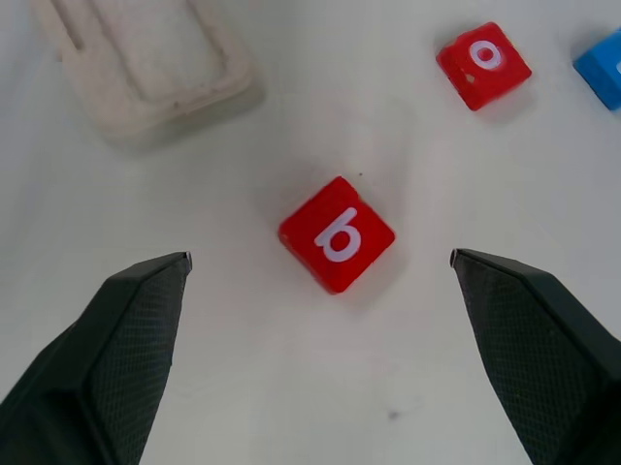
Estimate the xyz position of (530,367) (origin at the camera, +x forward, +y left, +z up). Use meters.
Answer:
(0.070, -0.042, -0.025)

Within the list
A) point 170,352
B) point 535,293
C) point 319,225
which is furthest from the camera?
point 319,225

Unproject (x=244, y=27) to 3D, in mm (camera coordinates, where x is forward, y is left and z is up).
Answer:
(156, 25, 84)

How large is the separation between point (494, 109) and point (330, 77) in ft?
0.252

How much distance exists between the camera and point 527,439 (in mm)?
72

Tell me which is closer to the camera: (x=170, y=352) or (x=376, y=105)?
(x=170, y=352)

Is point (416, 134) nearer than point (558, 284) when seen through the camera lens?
No

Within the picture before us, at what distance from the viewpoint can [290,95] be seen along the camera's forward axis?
6.15 inches

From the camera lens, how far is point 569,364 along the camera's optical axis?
0.200 ft

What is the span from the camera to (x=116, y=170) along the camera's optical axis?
13.8cm

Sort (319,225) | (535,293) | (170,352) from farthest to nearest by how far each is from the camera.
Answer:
(319,225), (170,352), (535,293)

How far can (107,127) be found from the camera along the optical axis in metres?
0.138

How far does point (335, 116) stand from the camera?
158mm

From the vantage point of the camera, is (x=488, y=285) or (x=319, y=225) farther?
(x=319, y=225)

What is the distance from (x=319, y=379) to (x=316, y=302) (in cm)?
2.7

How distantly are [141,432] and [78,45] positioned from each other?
13.7cm

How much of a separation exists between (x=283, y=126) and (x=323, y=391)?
0.102 meters

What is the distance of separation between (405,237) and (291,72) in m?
0.082

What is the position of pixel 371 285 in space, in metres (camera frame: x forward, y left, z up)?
(0.146, -0.025, -0.020)

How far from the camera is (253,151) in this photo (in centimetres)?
14.9

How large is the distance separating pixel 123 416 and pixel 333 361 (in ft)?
0.284

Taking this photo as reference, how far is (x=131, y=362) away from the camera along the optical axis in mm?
67

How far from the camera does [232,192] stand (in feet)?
0.476
